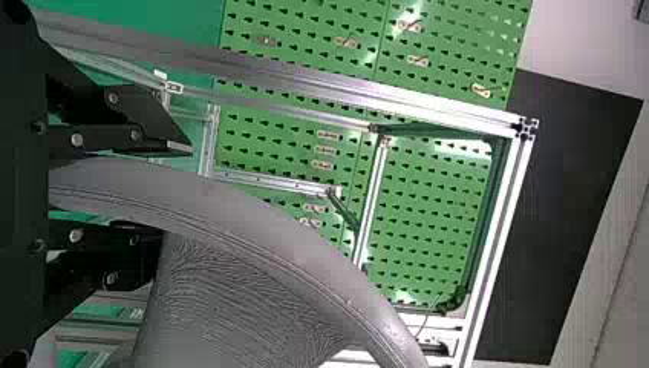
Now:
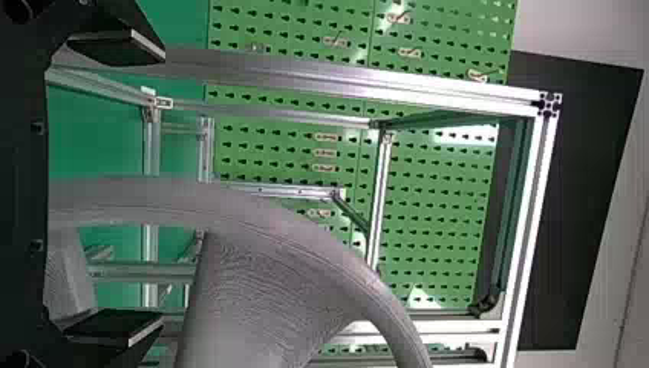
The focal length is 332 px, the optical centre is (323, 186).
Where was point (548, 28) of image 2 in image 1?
[555, 50]
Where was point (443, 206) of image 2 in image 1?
[434, 213]
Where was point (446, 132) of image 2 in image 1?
[444, 142]
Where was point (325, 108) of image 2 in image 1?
[329, 106]
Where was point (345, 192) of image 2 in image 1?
[340, 190]
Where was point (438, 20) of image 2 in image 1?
[448, 32]
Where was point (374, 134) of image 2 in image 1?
[373, 137]
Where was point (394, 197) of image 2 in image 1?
[387, 200]
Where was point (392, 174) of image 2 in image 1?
[388, 177]
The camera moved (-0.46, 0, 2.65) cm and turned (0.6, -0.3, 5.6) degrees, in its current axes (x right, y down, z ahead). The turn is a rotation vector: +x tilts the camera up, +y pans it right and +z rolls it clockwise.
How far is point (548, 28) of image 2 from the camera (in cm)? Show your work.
Same point in image 1: (555, 50)
Lens distortion: small
With the camera's turn undone = (555, 50) rotated by (-0.6, 0.3, -5.6) degrees = (542, 32)
Parallax in x = 542 - 548 = -6 px, too small to triangulate
Depth: about 123.8 cm
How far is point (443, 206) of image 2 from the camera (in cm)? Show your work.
Same point in image 1: (434, 213)
Lens distortion: small
With the camera's turn undone = (434, 213) rotated by (-0.6, 0.3, -5.6) degrees = (438, 205)
Parallax in x = 438 - 443 = -5 px, too small to triangulate
Depth: about 117.3 cm
